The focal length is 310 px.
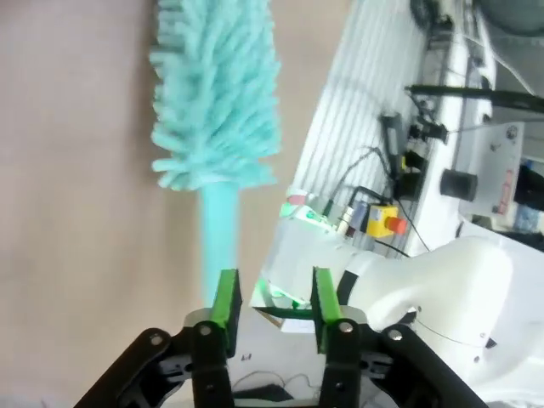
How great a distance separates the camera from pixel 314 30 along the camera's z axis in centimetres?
33.7

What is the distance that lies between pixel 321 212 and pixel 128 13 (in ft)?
1.557

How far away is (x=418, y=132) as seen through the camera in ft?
2.614

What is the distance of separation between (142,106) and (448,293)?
1.286 ft

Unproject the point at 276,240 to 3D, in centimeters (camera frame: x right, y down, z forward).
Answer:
(0.5, 5.4, 53.7)

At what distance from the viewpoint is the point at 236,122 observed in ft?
0.800

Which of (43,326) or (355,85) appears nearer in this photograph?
(43,326)

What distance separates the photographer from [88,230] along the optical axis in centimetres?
23.5

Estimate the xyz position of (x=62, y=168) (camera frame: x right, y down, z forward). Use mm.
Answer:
(-171, -33, 208)

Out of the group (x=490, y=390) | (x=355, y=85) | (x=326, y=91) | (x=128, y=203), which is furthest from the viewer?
(x=355, y=85)

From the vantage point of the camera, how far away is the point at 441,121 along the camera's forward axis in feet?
2.434

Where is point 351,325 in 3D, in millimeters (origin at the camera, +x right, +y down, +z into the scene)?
(27, 41, 101)

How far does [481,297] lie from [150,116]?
0.415 meters

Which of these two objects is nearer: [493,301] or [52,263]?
[52,263]

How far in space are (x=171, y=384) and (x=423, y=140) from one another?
33.76 inches

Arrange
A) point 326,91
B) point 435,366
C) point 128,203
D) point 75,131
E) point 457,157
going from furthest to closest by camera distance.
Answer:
1. point 457,157
2. point 326,91
3. point 128,203
4. point 75,131
5. point 435,366

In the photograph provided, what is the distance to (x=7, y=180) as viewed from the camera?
178mm

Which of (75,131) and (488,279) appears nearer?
(75,131)

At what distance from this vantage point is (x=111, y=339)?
268 mm

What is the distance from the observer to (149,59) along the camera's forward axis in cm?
22.9

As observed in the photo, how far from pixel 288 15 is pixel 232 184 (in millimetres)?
214

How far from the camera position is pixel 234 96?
23.9cm

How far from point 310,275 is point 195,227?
24.1 centimetres
